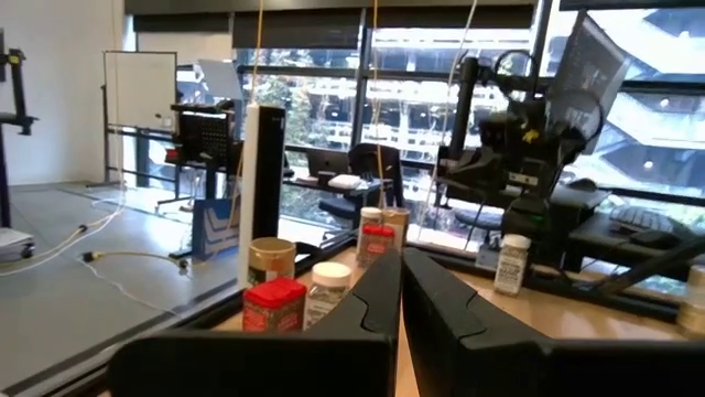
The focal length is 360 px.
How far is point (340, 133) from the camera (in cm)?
367.0
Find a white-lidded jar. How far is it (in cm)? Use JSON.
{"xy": [514, 243], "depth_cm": 64.5}
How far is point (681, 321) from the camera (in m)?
0.577
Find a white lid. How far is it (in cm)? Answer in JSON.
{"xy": [332, 274], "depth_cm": 40.0}
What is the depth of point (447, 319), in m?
0.064
